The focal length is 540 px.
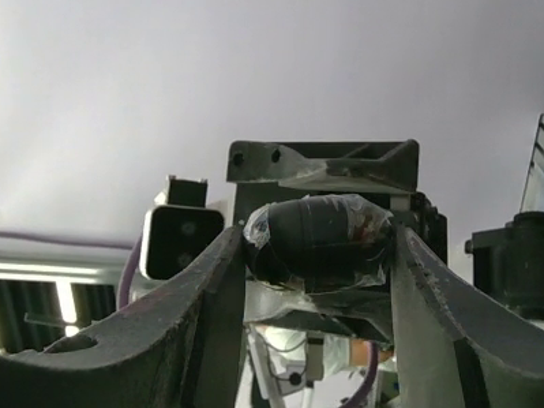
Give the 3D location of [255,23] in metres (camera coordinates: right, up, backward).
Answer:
(-0.021, 0.231, -0.679)

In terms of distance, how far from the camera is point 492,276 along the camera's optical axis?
1.423ft

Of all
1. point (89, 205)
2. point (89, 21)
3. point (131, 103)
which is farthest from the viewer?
point (89, 205)

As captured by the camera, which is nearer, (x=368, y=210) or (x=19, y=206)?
(x=368, y=210)

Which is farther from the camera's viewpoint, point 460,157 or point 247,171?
point 460,157

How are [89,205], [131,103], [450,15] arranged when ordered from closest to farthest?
[450,15] < [131,103] < [89,205]

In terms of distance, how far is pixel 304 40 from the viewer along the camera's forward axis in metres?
0.681

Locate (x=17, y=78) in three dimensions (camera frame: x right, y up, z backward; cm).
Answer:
(-34.5, 17.2, -75.8)

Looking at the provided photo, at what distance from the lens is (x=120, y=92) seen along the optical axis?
29.49 inches

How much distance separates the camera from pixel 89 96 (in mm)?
757

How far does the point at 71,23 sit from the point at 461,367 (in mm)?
748

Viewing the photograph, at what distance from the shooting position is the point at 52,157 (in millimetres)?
814

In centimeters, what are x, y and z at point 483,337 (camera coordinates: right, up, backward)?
(3.0, -1.9, -7.4)

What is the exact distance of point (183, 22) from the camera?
27.14 inches

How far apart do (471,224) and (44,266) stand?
2.175 ft

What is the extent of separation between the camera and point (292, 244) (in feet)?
0.426

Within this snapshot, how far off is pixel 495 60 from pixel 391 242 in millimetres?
616

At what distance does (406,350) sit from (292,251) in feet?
0.122

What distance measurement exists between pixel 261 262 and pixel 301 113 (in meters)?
0.617

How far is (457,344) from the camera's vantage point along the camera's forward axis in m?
0.072

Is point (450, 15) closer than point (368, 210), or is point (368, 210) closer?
point (368, 210)

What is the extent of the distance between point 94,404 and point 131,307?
0.043 metres

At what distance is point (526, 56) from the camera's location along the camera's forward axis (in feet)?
2.128
